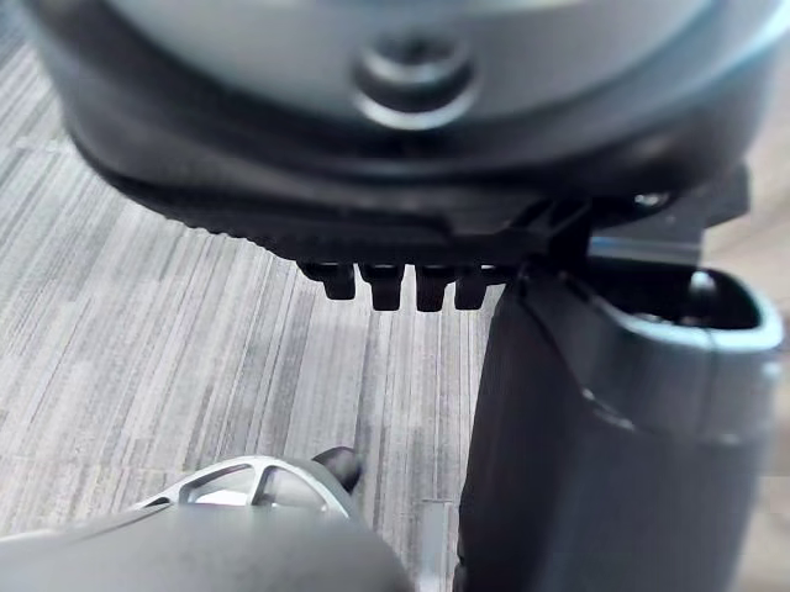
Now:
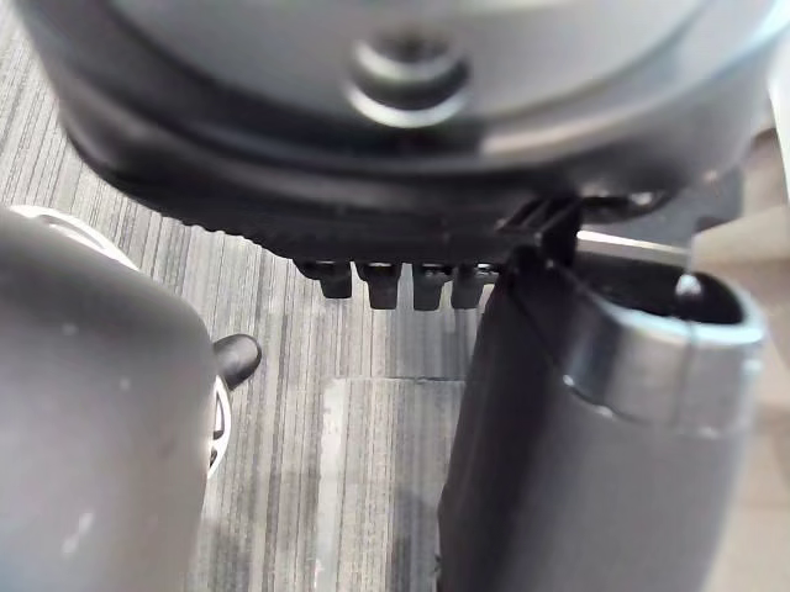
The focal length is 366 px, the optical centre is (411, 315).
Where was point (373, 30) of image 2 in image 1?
moved
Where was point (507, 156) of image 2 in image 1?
moved
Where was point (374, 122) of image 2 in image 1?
moved
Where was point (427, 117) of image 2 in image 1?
moved
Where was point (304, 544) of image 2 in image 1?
out of view
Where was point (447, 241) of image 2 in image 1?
on the gripper
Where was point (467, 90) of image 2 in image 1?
moved
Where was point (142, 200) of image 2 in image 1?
on the gripper
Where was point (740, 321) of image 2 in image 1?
on the gripper
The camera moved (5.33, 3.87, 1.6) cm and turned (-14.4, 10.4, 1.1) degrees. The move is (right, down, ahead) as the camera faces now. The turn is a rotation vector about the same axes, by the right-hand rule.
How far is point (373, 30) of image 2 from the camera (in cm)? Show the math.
Match in image 1: it moved, so can't triangulate
Depth by eye ~ 4.0 cm
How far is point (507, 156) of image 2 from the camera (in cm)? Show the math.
Match in image 1: it moved, so can't triangulate
Depth by eye ~ 4.8 cm
